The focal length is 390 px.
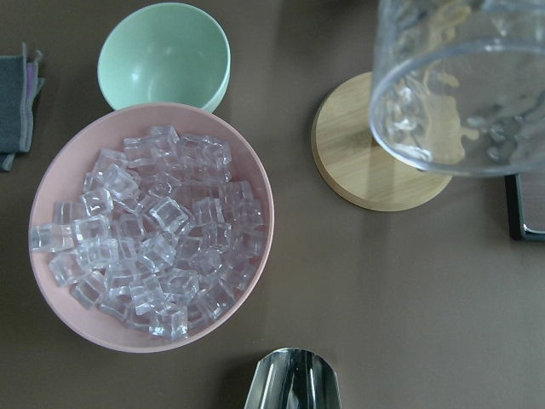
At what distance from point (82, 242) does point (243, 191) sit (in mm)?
142

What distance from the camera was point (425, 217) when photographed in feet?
1.265

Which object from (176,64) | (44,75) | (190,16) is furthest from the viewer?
(44,75)

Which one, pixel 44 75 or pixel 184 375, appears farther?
pixel 44 75

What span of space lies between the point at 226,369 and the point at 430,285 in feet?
0.679

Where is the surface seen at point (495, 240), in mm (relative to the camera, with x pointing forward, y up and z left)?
(375, -36, -211)

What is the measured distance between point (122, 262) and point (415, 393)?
0.283m

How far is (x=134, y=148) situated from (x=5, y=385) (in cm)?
26.4

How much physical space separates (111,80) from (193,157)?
0.427 feet

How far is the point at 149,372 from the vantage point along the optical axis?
372 millimetres

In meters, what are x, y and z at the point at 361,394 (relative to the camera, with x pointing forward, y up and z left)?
(0.353, -0.171, -0.079)

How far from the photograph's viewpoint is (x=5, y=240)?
1.371 ft

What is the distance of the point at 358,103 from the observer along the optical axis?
0.408 m

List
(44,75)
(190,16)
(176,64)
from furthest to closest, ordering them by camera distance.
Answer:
(44,75) > (176,64) > (190,16)

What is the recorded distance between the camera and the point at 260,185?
31.7 cm

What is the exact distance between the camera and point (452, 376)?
1.149 feet

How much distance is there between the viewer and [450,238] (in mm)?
379

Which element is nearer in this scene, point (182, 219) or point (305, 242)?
point (182, 219)

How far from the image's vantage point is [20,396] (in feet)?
1.235

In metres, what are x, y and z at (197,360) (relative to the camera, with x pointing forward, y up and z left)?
(0.371, -0.148, 0.072)

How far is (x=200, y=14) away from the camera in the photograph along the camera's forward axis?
396mm

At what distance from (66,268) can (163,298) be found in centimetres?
8.1

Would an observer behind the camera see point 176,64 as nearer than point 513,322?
No
